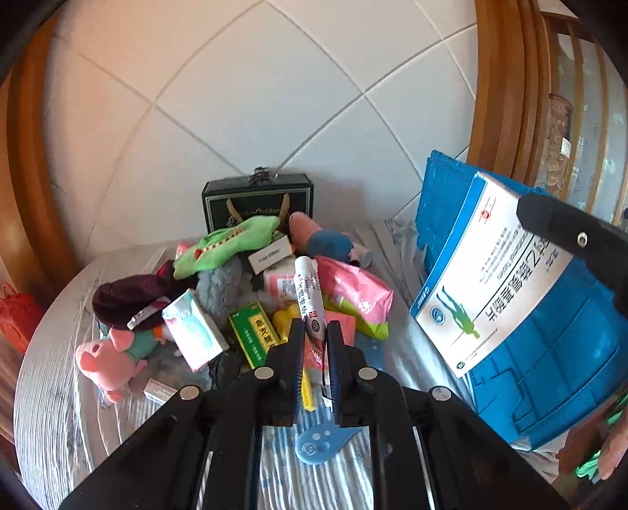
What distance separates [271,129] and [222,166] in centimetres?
17.0

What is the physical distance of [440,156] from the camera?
1.415 feet

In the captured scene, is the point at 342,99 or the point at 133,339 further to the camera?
the point at 342,99

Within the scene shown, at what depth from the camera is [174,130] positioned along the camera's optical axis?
50.2cm

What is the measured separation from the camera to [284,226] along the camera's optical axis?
1.953 feet

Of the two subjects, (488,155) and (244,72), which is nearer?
(244,72)

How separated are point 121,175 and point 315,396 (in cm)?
75.7

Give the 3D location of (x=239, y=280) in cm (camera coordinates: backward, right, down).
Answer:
(-36.0, -11.2, 2.4)

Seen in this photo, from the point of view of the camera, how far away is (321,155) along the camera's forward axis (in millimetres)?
658

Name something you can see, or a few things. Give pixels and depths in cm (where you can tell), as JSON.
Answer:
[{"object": "striped cloth", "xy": [59, 392]}, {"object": "black gift box", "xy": [255, 200], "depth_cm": 55.7}, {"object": "white ointment tube", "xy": [308, 283]}, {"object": "blue crate", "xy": [550, 353]}]

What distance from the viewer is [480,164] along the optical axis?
0.663 meters

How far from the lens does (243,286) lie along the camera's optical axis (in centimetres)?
36.5

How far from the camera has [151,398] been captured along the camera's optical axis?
28.2 centimetres

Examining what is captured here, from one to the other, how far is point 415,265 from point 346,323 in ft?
1.019

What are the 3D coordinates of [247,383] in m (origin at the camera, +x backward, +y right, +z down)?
(-0.073, -0.022, 0.040)

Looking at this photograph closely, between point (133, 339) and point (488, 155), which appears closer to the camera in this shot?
point (133, 339)

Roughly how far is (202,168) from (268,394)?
669 mm

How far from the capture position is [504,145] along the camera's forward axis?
0.608 meters
